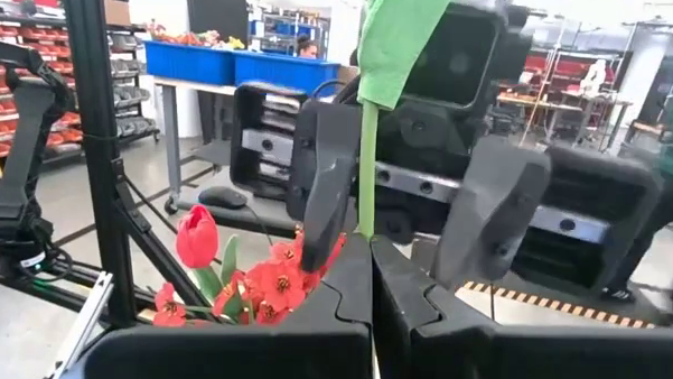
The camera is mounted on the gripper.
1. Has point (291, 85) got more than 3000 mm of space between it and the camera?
nope
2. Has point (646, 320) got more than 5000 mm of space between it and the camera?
nope
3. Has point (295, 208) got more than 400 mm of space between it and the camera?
nope
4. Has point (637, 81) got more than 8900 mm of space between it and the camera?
nope
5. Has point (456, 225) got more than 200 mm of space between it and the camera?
nope
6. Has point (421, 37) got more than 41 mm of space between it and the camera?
yep
